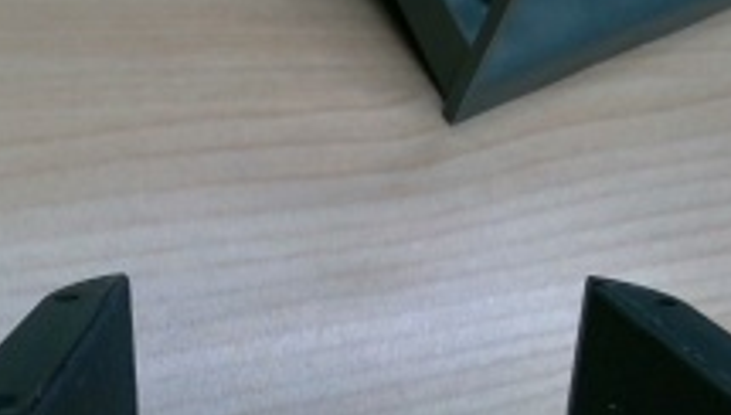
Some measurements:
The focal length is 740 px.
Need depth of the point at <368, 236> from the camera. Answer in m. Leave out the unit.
0.164
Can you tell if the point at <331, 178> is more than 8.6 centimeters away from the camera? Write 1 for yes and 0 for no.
1
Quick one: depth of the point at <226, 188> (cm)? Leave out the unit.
16.1
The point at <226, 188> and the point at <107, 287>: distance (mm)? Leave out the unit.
73
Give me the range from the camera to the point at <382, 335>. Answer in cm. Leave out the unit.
15.1
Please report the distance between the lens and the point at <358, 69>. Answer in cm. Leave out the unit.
19.2
